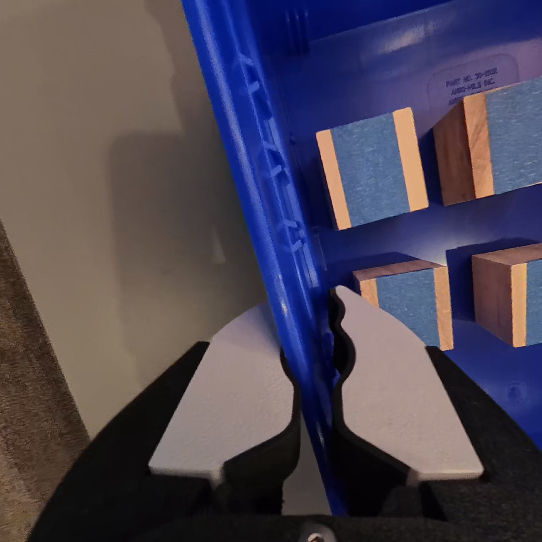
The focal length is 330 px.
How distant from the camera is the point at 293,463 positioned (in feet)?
0.238

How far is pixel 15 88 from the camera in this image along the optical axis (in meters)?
0.195

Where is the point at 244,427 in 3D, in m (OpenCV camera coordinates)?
(-0.005, 0.034, 0.069)

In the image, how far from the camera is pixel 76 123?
0.193 metres

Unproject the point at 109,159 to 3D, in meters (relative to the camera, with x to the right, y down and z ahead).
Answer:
(-0.079, -0.054, 0.193)

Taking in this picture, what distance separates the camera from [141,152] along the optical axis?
19.0cm

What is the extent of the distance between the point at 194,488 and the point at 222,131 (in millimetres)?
75

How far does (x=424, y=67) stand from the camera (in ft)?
0.534

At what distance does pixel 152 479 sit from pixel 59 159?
0.183 metres

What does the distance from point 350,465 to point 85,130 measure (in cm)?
19.8

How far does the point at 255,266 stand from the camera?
188 mm

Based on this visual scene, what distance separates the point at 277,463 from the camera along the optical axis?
0.220 ft

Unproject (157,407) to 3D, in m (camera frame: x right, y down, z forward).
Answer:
(-0.024, 0.031, 0.076)

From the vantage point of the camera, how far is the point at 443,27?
0.525ft

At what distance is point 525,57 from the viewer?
15.5 centimetres
